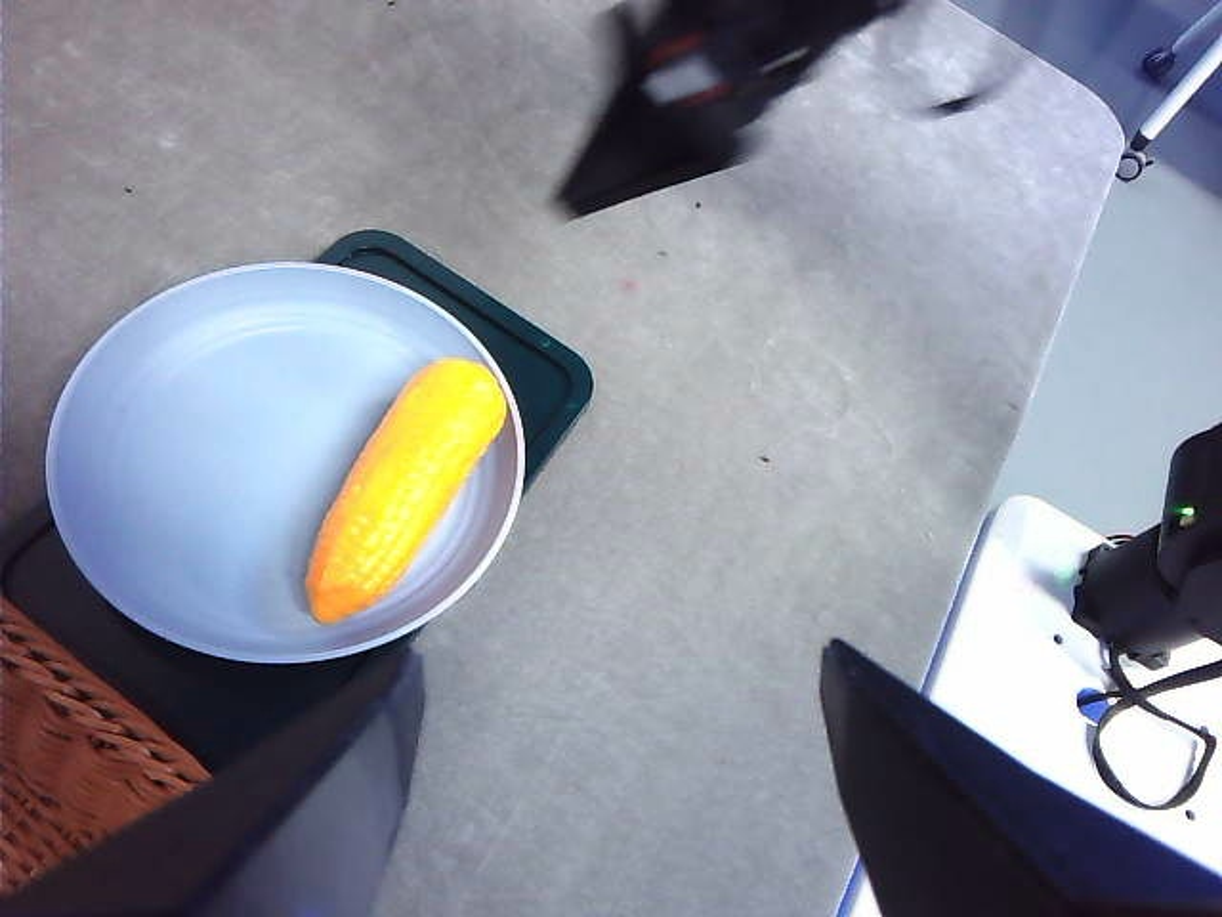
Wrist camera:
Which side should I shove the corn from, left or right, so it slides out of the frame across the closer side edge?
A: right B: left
A
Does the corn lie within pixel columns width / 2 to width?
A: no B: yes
A
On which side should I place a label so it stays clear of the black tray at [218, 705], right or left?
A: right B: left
A
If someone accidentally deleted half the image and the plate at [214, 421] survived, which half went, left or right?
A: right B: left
A
